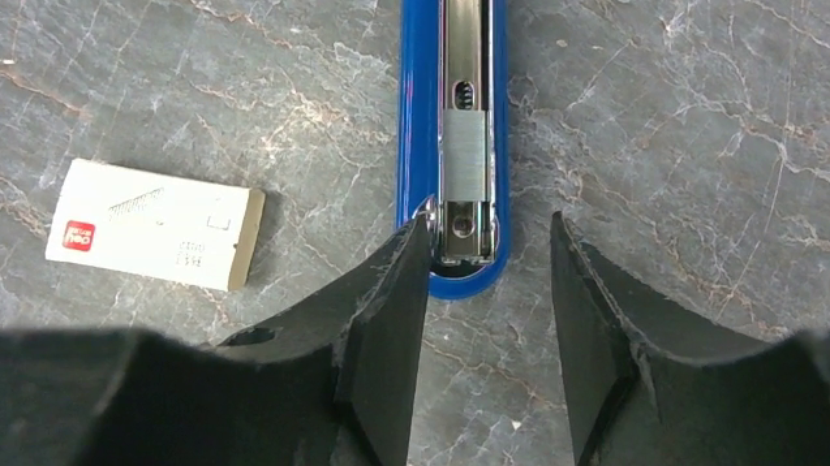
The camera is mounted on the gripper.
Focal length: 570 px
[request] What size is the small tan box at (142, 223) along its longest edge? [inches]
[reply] Approx. 2.3 in
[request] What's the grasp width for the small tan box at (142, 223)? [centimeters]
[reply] Approx. 3.0 cm
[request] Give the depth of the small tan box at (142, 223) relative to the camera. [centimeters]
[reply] Approx. 16.7 cm
